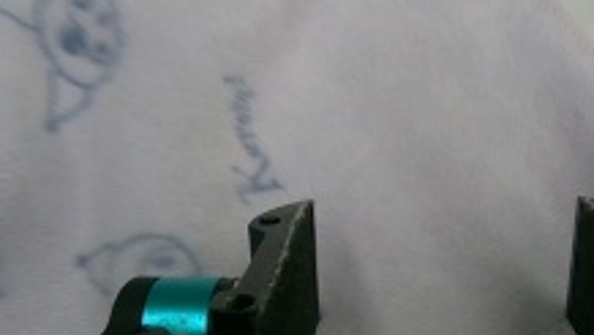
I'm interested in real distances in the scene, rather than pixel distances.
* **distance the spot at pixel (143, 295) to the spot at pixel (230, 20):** 3.2 inches
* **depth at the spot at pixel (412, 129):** 4.9 inches
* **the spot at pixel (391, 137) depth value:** 4.9 inches
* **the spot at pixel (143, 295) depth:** 3.4 inches
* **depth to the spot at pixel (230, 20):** 5.8 inches
